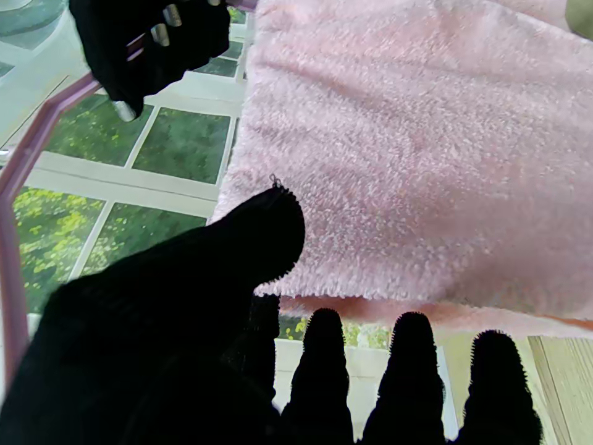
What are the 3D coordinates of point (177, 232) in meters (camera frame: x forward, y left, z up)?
(0.633, 0.226, -0.019)

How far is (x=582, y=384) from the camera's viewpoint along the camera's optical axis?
285 mm

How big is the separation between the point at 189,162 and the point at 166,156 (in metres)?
0.053

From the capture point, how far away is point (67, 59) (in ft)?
2.635

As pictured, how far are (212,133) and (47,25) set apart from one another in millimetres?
548

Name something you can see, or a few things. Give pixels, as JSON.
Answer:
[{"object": "towel", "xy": [437, 155]}]

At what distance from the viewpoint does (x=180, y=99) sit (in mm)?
832

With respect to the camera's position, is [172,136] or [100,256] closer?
[100,256]

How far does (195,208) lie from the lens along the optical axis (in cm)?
67.2

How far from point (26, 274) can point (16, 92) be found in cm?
45.0

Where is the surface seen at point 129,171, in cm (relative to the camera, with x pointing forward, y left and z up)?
(69.0, 34.8, 10.6)

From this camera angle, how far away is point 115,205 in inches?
25.14

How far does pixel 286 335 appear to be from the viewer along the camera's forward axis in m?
0.595

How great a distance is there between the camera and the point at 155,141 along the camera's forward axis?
75.1cm

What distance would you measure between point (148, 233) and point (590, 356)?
0.624m

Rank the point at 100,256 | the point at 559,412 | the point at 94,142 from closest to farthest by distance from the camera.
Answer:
1. the point at 559,412
2. the point at 100,256
3. the point at 94,142

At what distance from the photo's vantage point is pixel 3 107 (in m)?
0.671
